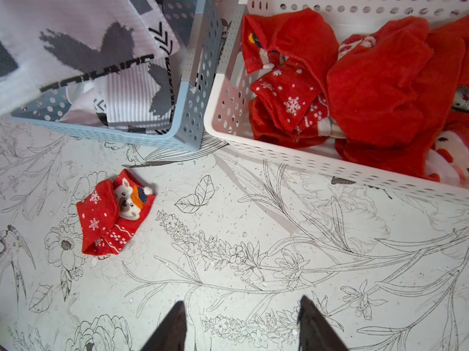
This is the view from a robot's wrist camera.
Prompt: What horizontal direction, left or right, takes the white basket at x=353, y=14 to the snowflake sock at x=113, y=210 in this picture?
Response: left

Prompt: Which way across the photo must the snowflake sock be dragged so that it reaches the blue basket at x=196, y=80? Answer right or left.
Response: right

Prompt: With respect to the picture, does the snowflake sock head down or up to reach the blue basket at x=196, y=80?
Response: up

Prompt: Taking the white basket at x=353, y=14 as the starting point, is the snowflake sock up or down in the frame?
Response: down

